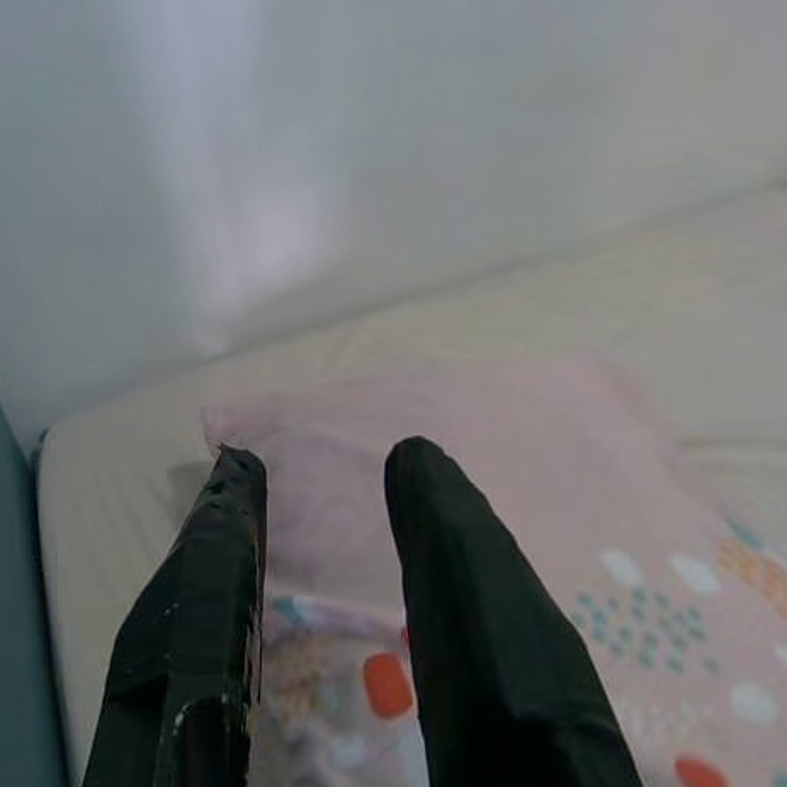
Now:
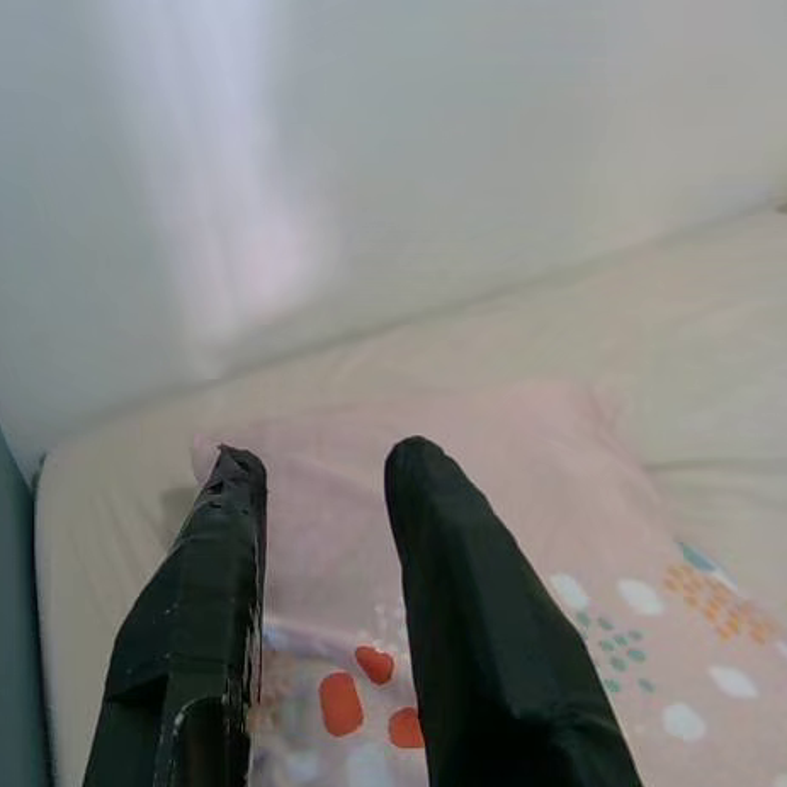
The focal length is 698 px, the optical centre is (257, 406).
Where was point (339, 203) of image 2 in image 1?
[350, 172]
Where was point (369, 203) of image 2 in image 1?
[381, 173]
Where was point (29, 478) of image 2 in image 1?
[29, 454]
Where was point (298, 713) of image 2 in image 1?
[340, 695]
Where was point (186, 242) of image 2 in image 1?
[193, 211]
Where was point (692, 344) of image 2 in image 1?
[707, 320]
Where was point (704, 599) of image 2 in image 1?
[761, 577]
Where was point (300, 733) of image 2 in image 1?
[342, 716]
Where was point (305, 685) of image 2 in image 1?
[345, 666]
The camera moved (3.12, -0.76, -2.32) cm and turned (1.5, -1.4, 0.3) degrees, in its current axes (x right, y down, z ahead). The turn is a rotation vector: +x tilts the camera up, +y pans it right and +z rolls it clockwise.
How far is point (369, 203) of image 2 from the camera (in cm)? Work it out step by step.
Same point in image 1: (381, 173)
Lens distortion: small
Without the rotation = (381, 173) rotated by (-1.5, 1.4, -0.3) degrees = (396, 191)
Shift in x = 396 − 369 = 27 px
Pixels from centre = 396 − 257 = 139 px
Depth = (focal length × move right − pixels from centre × move ahead) ÷ shift = (698 × 3.12 − 139 × (-2.32)) ÷ 27 = (2177.76 − (-322.48)) ÷ 27 = 2500.24 ÷ 27 = 92.6 cm
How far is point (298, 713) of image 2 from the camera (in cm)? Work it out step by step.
Same point in image 1: (340, 695)
Lens distortion: small
Without the rotation = (340, 695) rotated by (-1.5, 1.4, -0.3) degrees = (360, 717)
Shift in x = 360 − 298 = 62 px
Pixels from centre = 360 − 257 = 103 px
Depth = (focal length × move right − pixels from centre × move ahead) ÷ shift = (698 × 3.12 − 103 × (-2.32)) ÷ 62 = (2177.76 − (-238.96)) ÷ 62 = 2416.72 ÷ 62 = 39.0 cm
